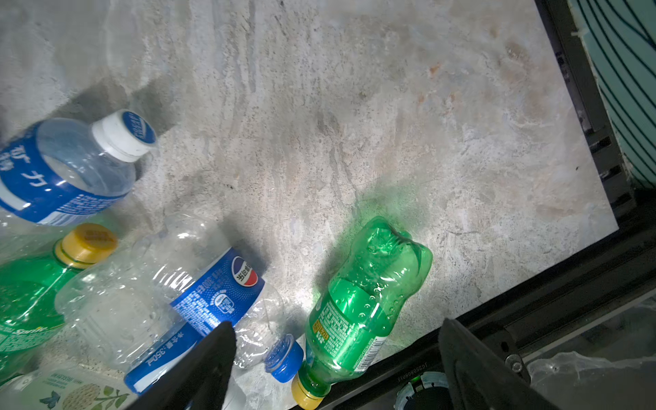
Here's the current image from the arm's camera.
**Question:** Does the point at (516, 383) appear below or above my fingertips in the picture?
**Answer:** Below

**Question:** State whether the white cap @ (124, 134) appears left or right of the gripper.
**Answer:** Left

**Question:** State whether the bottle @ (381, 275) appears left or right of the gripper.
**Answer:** Right

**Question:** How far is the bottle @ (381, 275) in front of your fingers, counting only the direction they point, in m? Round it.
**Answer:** 0.06 m

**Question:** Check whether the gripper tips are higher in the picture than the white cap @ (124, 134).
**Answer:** No

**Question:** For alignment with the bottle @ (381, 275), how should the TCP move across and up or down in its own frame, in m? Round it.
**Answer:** 0.03 m to the right / 0.03 m down

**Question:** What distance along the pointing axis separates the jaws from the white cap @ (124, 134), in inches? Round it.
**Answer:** 4 in

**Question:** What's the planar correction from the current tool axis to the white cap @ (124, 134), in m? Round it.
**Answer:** 0.14 m to the left / 0.05 m up

